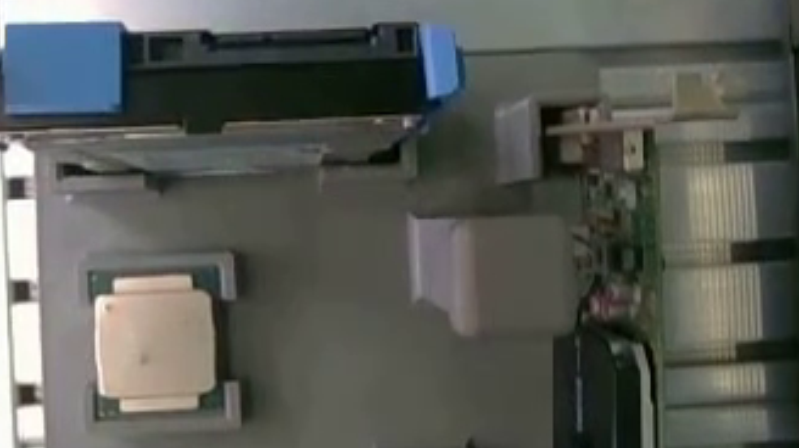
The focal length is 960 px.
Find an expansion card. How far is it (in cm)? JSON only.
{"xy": [612, 437], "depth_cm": 29.5}
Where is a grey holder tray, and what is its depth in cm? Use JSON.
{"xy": [320, 376], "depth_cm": 36.4}
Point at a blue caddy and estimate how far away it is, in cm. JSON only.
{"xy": [210, 74], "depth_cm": 21.8}
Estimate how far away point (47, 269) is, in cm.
36.4
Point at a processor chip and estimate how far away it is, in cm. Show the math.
Location: (154, 339)
Endpoints: (153, 277), (158, 413)
Span in the image = sqrt((158 - 153)^2 + (413 - 277)^2) = 136 px
Actual span ≈ 5.0 cm
Depth = focal length * actual span / span in the image = 960 * 5.0 / 136 = 35.3 cm
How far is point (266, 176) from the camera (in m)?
0.365
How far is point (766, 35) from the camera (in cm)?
37.7
